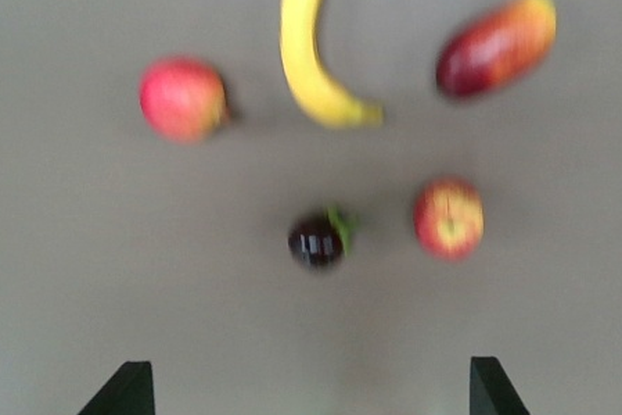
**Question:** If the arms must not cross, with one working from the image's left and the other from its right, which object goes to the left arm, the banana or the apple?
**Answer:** The banana.

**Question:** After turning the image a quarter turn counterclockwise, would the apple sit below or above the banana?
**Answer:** Above.

